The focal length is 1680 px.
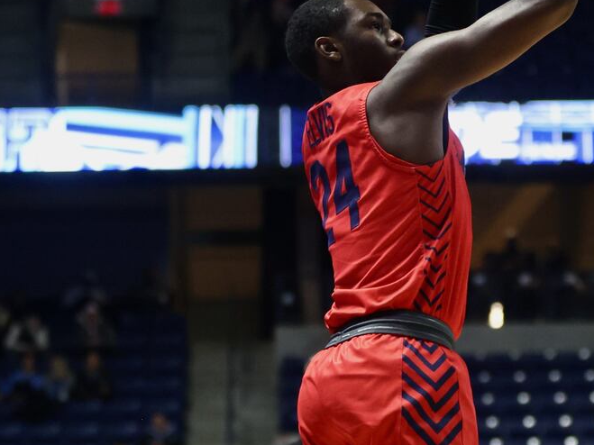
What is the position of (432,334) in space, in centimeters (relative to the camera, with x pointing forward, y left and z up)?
(320, -26, -21)

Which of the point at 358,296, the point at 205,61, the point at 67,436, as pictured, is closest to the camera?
the point at 358,296

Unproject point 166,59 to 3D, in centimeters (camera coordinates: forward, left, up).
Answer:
(2210, 173, 216)

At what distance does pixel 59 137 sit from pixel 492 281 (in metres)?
5.09

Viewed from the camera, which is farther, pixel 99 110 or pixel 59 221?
pixel 59 221

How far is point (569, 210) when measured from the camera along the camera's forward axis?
23.1 metres

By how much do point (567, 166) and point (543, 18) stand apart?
15.6m

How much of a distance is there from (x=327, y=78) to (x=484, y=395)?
14.8 metres

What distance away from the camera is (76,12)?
22.7 meters

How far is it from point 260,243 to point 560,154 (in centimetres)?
524

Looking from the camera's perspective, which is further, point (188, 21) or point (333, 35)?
point (188, 21)

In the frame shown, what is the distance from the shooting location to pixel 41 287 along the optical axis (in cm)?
2356

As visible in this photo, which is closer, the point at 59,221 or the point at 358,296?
the point at 358,296

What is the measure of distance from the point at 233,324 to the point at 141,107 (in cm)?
420

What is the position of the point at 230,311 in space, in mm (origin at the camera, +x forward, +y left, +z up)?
(22020, 872, -1159)

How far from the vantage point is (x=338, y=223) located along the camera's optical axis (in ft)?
10.9

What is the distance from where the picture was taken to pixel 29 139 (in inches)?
727

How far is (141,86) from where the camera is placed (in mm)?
18549

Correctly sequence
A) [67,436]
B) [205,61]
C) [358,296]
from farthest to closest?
[205,61] > [67,436] > [358,296]

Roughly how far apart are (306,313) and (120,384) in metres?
2.30

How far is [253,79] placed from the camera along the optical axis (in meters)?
20.5

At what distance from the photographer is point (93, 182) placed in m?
18.5

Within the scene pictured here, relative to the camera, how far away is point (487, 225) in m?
23.0
